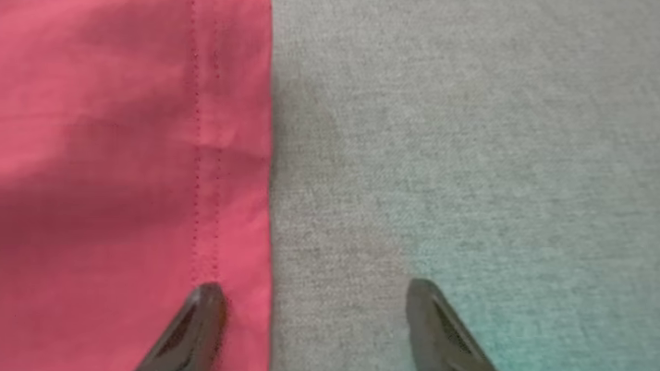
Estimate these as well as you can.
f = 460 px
how far away is the spot at (x=487, y=24) from the camera in this shot
a) 0.10 meters
b) 0.30 meters
c) 0.17 meters
d) 0.54 meters
c) 0.17 meters
How far into the scene is the spot at (x=401, y=50), counting from the camera?
a) 0.31 meters
b) 0.16 meters
b) 0.16 meters
What's the distance from my viewpoint to the spot at (x=449, y=351)?
a) 0.04 meters
b) 0.08 meters
b) 0.08 meters
